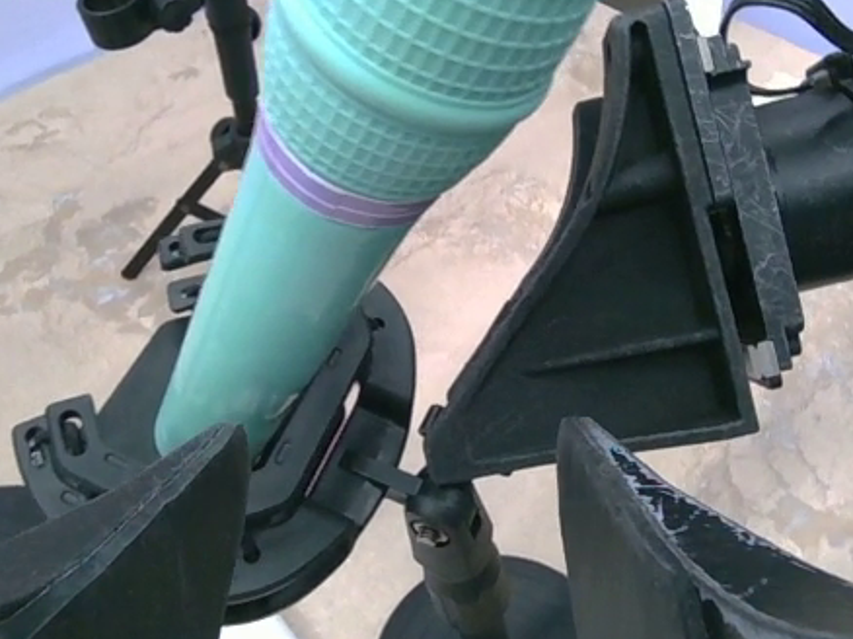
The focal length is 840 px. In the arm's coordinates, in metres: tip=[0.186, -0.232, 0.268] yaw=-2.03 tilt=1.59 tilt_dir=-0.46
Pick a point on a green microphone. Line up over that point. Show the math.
Green microphone: at (431, 34)
Going straight down, the gripper lands: below the picture
Gap right in the picture ≈ 0.005 m
Gap up in the picture ≈ 0.009 m
Picture right, in the arm's axes = (cos(yaw), sin(yaw)) = (cos(-2.03), sin(-2.03)) = (-0.443, -0.896)
Picture up, in the arm's axes = (-sin(yaw), cos(yaw)) = (0.896, -0.443)
Move = gap right × picture right + gap up × picture up = 0.005 × (-0.443, -0.896) + 0.009 × (0.896, -0.443) = (0.006, -0.008) m
Goal = tip + move = (0.186, -0.232) + (0.006, -0.008) = (0.192, -0.240) m
Distance to move = √(0.006² + (-0.008)²) = 0.010 m
Lined up to begin with (within 0.02 m)? 0.010 < 0.02, so yes
